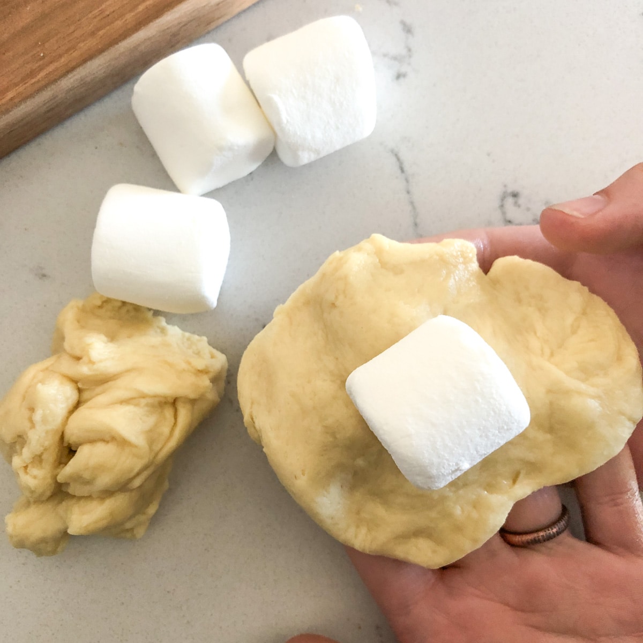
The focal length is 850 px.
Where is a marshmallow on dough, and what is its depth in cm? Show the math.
Pixel: (438, 401)
Edges: (347, 379), (528, 421)
Span in pixels = √((528 - 347)² + (421 - 379)²) = 186 px
Actual span ≈ 3.7 cm
Distance from the camera = focal length · actual span / span in pixels = 850 · 3.7 / 186 = 16.9 cm
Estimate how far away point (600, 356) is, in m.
0.182
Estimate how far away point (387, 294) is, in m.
0.185
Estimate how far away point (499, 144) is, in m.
0.227
